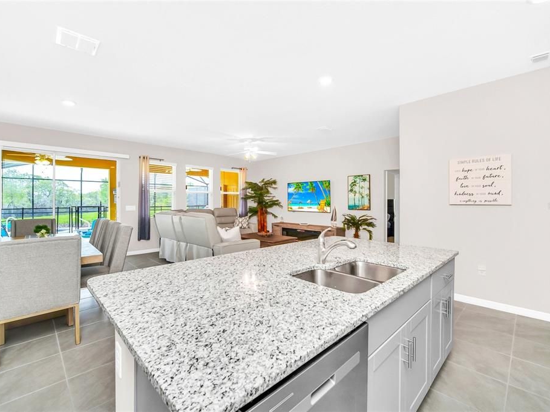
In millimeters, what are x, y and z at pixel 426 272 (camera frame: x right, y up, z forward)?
(807, -357, 1394)

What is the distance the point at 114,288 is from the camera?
1119mm

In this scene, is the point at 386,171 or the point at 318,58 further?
the point at 386,171

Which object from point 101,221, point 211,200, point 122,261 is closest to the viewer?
point 122,261

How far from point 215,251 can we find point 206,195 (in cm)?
360

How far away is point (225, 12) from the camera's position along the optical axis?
1.80 metres

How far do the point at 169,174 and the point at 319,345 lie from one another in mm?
6390

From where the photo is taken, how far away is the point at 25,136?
4.40m

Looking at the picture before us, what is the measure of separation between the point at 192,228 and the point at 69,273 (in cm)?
208

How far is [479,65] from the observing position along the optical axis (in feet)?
8.19

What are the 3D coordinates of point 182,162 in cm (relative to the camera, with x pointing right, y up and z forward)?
(-232, 108, 651)

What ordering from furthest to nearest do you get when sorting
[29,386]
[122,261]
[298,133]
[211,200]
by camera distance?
1. [211,200]
2. [298,133]
3. [122,261]
4. [29,386]

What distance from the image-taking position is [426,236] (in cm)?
326

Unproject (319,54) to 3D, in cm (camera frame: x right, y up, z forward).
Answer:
(39, 135, 231)

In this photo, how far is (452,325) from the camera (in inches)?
78.2

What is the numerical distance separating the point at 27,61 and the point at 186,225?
2.63 metres

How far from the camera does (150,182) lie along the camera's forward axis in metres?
6.06

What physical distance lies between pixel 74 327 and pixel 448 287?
3219 mm

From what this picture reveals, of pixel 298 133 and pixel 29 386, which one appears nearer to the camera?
pixel 29 386

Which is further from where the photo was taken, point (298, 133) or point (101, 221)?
point (298, 133)

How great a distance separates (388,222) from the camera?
5547 millimetres

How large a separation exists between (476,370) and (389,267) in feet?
3.60

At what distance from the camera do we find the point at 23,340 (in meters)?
2.20
